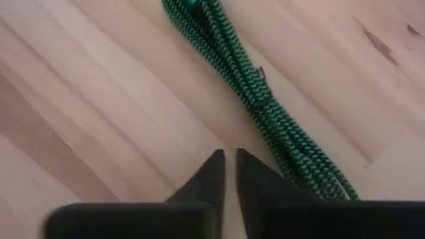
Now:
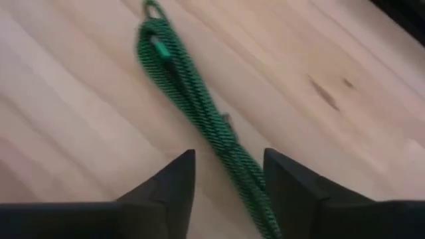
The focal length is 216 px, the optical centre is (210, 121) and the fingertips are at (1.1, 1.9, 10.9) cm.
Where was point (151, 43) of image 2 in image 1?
out of view
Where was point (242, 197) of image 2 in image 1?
[276, 156]
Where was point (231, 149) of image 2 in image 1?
[265, 104]
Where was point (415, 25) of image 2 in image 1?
out of view
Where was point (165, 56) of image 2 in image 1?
[192, 2]
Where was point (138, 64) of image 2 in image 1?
[167, 18]
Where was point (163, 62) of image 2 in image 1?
[192, 11]
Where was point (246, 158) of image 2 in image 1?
[282, 114]
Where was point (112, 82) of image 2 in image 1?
[141, 38]
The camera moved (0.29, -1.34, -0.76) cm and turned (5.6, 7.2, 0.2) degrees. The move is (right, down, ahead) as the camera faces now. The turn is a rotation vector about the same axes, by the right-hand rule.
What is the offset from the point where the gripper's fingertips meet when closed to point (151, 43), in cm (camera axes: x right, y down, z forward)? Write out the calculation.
In image 1: out of view, so can't triangulate
Estimated depth ~ 12.5 cm
Right of the camera = (x - centre x) * depth / focal length = (151 - 210) * 12.5 / 216 = -3.4 cm
Down from the camera = (y - centre y) * depth / focal length = (43 - 121) * 12.5 / 216 = -4.5 cm
Offset = (right, down, depth) - fingertips = (-3.4, -4.5, 12.5) - (1.1, 1.9, 10.9) = (-4.5, -6.4, 1.6) cm
Between the fingers? no
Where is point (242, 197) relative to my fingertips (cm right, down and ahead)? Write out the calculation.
In image 1: (276, 156)
Lens distortion: small
With the camera's turn undone = (276, 156) rotated by (-5.6, -7.2, -0.2) degrees = (248, 177)
Parallax in y = 177 - 197 = -20 px
Pixels from centre = 177 - 121 = 56 px
Depth = (focal length * move down - pixels from centre * move ahead) / parallax = (216 * (-1.34) - 56 * (-0.76)) / (-20) = (-289.44 - (-42.56)) / (-20) = -246.88 / (-20) = 12.3 cm
Right of the camera = (x - centre x) * depth / focal length = (242 - 210) * 12.3 / 216 = 1.8 cm
Down from the camera = (y - centre y) * depth / focal length = (197 - 121) * 12.3 / 216 = 4.3 cm
Offset = (right, down, depth) - fingertips = (1.8, 4.3, 12.3) - (1.1, 1.9, 10.9) = (0.7, 2.4, 1.4) cm
Between the fingers? no
